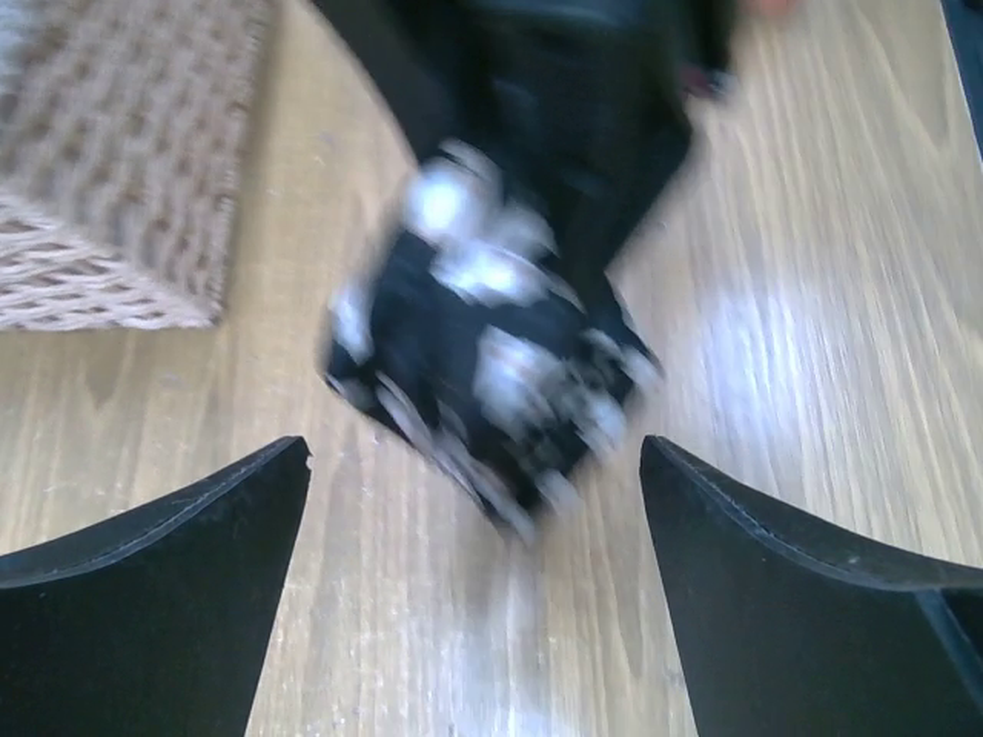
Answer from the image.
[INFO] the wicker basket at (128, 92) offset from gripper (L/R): Left: 162 mm
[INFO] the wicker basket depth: 273 mm
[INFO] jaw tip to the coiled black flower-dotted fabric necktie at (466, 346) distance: 35 mm
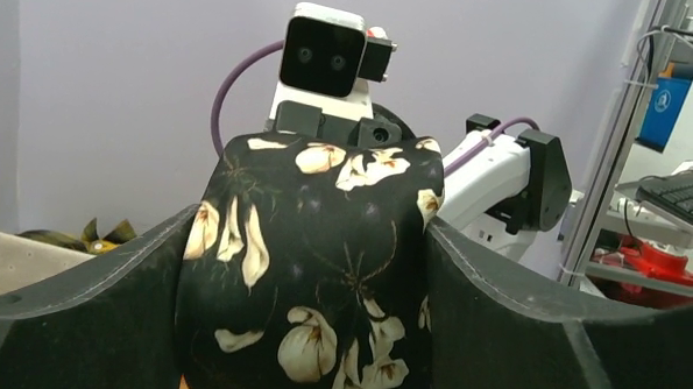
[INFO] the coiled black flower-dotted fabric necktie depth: 113 mm
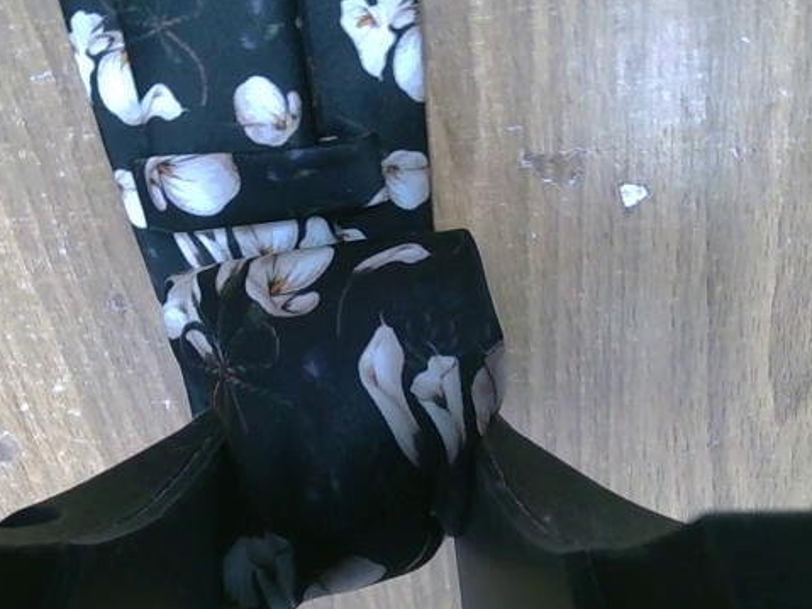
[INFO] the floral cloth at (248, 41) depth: 113 mm
